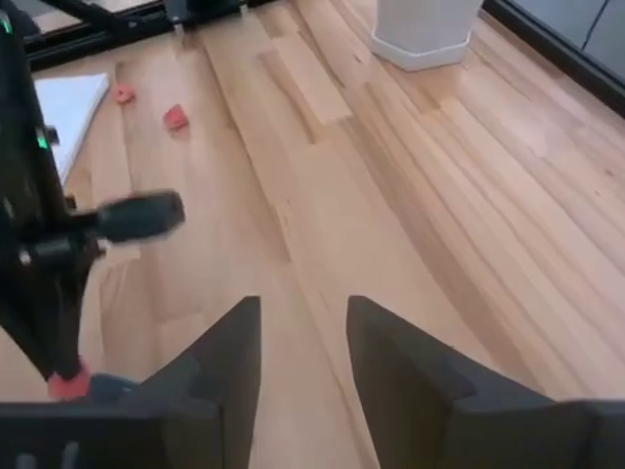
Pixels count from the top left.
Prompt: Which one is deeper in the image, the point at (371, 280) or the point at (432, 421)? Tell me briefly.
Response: Farther: the point at (371, 280)

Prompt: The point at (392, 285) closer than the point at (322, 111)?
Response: Yes.

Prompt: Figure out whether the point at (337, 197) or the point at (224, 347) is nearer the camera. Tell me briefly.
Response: That's the point at (224, 347).

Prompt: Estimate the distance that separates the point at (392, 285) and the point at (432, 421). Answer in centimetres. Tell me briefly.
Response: approx 32.2 cm

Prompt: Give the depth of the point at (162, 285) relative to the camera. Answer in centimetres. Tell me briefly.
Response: That's 39.3 cm.

